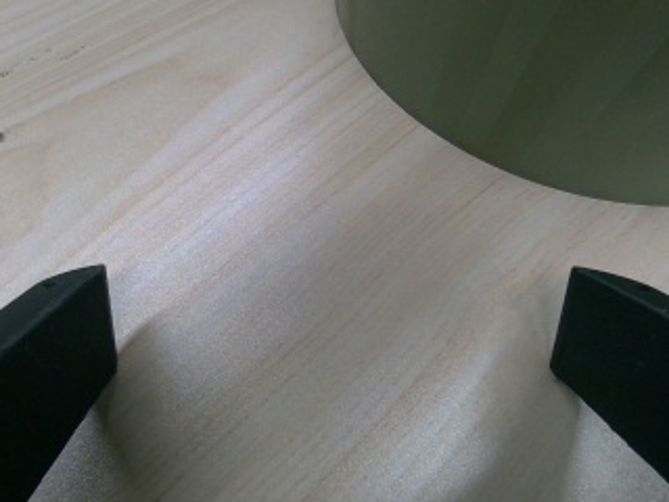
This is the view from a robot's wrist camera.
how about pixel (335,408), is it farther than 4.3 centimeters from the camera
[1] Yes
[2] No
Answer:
1
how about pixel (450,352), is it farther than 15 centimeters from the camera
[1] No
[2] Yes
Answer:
1
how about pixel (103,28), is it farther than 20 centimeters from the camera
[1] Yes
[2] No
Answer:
2
